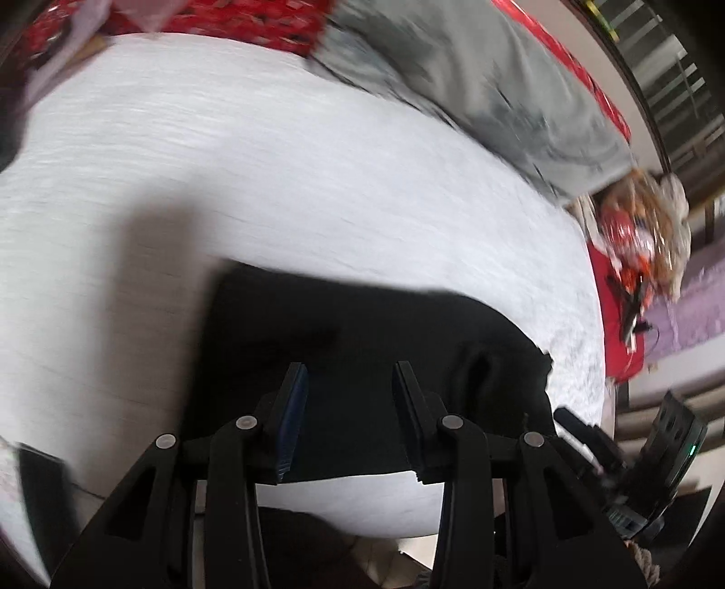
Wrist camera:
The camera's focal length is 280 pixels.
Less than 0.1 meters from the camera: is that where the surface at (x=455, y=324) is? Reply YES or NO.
NO
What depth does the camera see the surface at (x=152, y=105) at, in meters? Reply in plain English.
The surface at (x=152, y=105) is at a depth of 0.188 meters.
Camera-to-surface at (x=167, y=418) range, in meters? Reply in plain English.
The camera sees the surface at (x=167, y=418) at a depth of 0.136 meters.
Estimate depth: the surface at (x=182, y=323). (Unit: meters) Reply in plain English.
The estimated depth of the surface at (x=182, y=323) from the camera is 0.156 meters.
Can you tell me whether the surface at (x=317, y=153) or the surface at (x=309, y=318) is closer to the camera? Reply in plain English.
Comparing the surface at (x=317, y=153) and the surface at (x=309, y=318), the smaller distance from the camera belongs to the surface at (x=309, y=318).
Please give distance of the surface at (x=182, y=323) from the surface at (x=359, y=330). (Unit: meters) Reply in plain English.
A string stretched from the surface at (x=182, y=323) to the surface at (x=359, y=330) would measure 0.121 meters.
